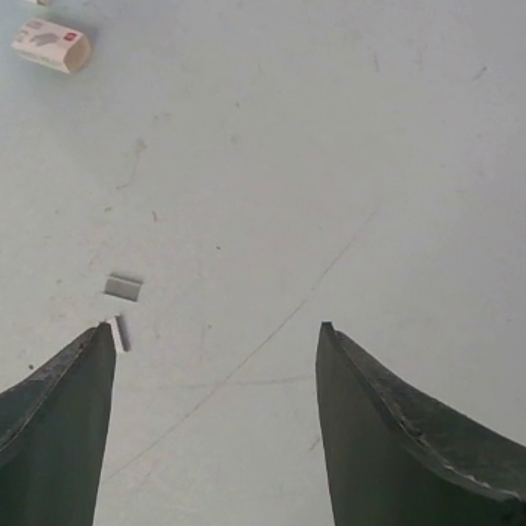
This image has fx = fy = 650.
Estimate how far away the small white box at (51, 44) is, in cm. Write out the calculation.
Real size ≈ 5.9 cm
Edge pixels: (17, 33), (88, 57)
Size in the image = √((88 − 17)² + (57 − 33)²) = 75 px
Distance from the camera = focal length × real size ÷ size in the image = 650 × 5.9 ÷ 75 = 51.1 cm
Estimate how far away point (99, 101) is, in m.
0.49
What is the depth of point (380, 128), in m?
0.42
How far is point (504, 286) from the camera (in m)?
0.38
